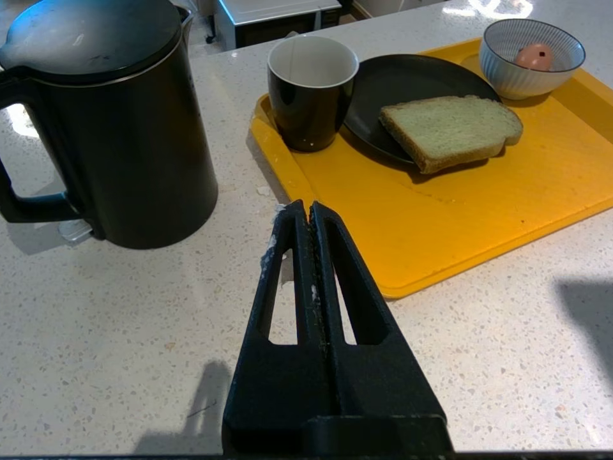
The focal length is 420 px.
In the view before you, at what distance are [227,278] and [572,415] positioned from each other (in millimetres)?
299

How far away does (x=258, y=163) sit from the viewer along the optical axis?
1.525 feet

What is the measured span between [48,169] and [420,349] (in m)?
0.422

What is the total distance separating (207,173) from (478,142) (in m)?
0.286

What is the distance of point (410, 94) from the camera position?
53.8cm

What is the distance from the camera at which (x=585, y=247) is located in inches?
17.06

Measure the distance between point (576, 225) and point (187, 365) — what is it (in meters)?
0.407

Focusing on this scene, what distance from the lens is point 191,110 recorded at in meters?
0.326

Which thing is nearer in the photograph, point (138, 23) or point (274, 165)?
point (138, 23)

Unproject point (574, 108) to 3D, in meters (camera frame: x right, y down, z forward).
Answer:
(0.334, -0.152, 0.552)

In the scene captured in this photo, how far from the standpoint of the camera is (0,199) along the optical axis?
0.962 ft

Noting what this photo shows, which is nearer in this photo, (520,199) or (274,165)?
(274,165)

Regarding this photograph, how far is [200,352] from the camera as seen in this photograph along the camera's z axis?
1.104 feet

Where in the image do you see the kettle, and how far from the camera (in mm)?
(115,121), 273 mm

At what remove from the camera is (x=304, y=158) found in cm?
47.1

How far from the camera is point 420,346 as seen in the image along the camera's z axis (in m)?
0.358

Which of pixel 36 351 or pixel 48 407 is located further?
pixel 36 351

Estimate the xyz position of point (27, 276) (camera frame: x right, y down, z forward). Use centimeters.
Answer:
(-25.6, 4.3, 35.8)
